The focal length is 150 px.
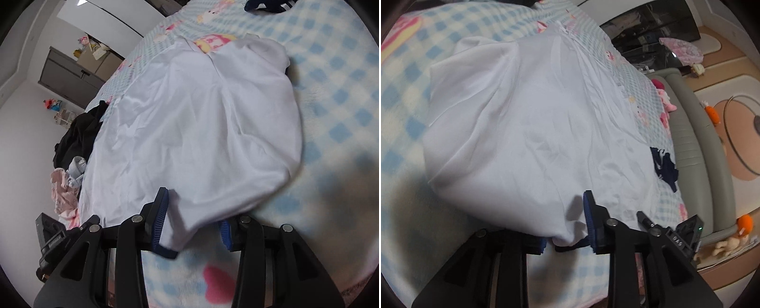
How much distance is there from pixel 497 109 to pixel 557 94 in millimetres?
76

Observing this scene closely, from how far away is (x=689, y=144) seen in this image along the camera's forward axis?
72.5cm

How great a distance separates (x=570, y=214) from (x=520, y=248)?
0.060m

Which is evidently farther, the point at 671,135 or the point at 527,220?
the point at 671,135

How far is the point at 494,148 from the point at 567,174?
6.7 centimetres

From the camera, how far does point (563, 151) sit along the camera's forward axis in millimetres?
128

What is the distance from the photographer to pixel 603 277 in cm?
13.7

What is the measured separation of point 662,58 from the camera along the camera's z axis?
4.731 feet

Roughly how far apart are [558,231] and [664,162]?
484 mm

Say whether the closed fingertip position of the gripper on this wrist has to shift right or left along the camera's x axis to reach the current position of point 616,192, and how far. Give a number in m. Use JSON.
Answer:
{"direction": "right", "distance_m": 0.068}

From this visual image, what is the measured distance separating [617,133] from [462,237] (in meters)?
0.274

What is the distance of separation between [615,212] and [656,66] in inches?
96.30

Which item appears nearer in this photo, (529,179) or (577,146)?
(529,179)

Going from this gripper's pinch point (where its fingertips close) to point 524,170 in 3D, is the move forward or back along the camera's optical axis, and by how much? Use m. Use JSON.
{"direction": "back", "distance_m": 0.040}

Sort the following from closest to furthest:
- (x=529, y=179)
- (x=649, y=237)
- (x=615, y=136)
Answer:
(x=649, y=237) → (x=529, y=179) → (x=615, y=136)

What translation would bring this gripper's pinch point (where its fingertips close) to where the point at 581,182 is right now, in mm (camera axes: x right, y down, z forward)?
(14, -11, 8)

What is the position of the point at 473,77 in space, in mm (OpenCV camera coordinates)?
(-55, -47, 64)

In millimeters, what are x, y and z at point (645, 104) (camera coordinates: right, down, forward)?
(417, -281, 657)

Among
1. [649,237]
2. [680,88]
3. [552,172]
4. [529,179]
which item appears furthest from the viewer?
[680,88]

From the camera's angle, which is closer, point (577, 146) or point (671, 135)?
point (577, 146)

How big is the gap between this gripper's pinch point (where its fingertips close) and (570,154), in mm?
37

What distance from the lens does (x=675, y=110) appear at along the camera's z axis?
0.854 meters

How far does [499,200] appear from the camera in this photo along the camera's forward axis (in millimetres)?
68

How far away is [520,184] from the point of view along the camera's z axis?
8.3cm

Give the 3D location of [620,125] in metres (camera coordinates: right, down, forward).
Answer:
(0.117, -0.068, 0.298)

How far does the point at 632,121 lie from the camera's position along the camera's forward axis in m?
0.388

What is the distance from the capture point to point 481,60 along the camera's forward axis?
0.215 ft
